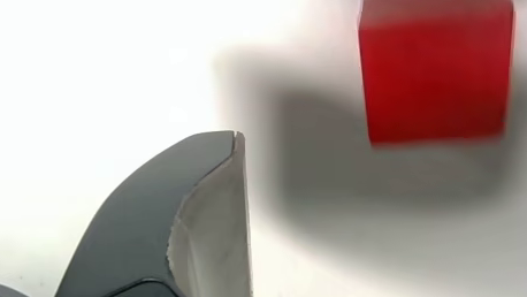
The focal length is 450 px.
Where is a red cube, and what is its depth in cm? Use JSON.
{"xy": [436, 59], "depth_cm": 12.6}
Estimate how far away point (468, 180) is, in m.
0.191
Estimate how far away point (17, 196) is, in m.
0.276
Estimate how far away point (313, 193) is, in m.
0.217
